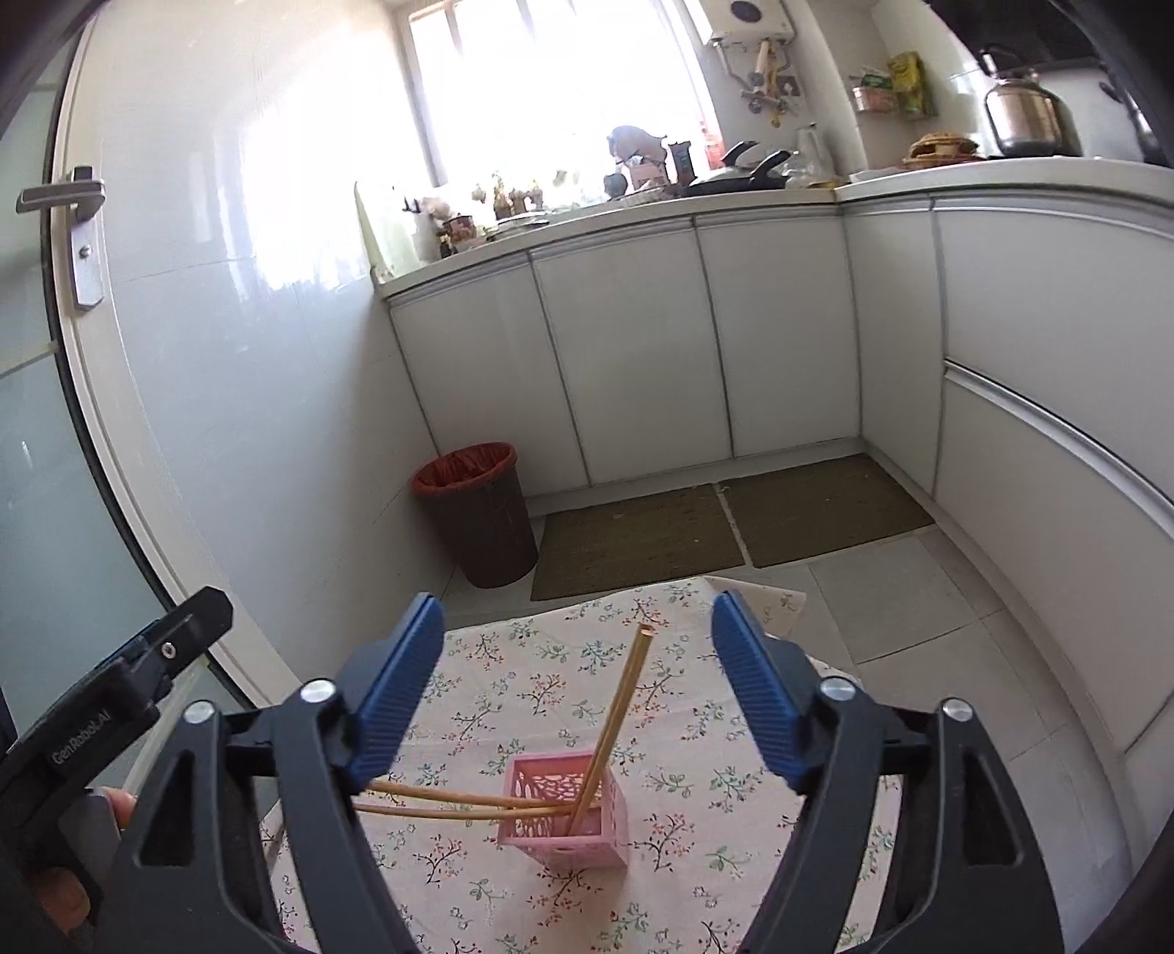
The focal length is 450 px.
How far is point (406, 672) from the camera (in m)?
0.09
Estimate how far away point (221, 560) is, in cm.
48.6
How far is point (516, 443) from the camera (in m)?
1.21
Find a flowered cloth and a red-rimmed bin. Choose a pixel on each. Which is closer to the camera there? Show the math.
Flowered cloth: pixel (532, 684), depth ~ 47.2 cm
Red-rimmed bin: pixel (470, 492), depth ~ 96.4 cm
Compare the depths: 47.2 < 96.4
Closer to the camera: flowered cloth
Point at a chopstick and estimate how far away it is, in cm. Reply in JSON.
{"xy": [642, 641], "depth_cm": 26.0}
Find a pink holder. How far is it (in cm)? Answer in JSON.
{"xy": [552, 776], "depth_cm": 29.4}
